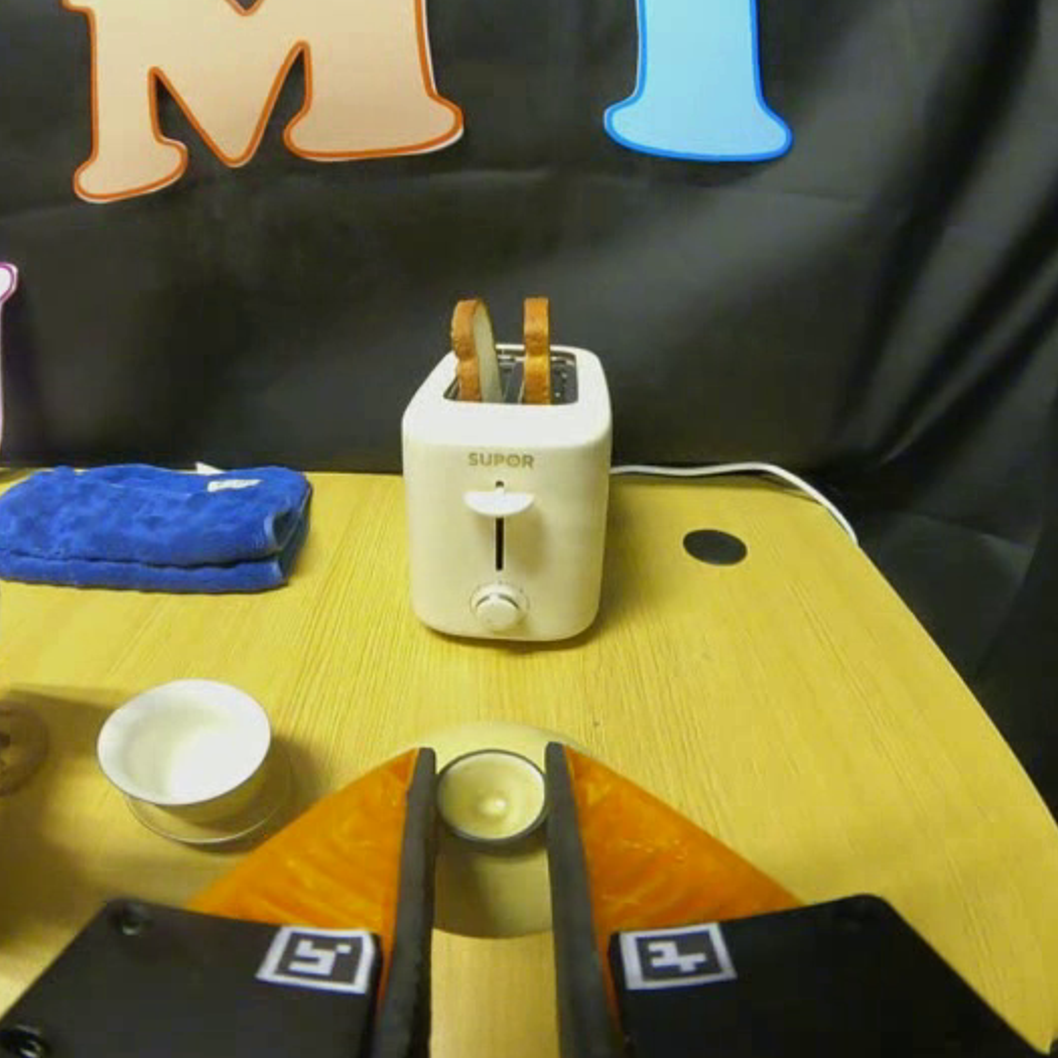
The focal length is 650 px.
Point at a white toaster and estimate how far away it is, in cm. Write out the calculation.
Location: (506, 460)
Edges: (406, 492), (607, 492)
Span in the image = 607 - 406 = 201 px
Real span ≈ 11.6 cm
Depth = focal length · real span / span in the image = 650 · 11.6 / 201 = 37.5 cm
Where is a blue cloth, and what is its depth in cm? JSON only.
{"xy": [131, 524], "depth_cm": 49.5}
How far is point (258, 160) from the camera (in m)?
0.493
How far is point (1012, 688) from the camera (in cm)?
54.4
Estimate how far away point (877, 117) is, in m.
0.413
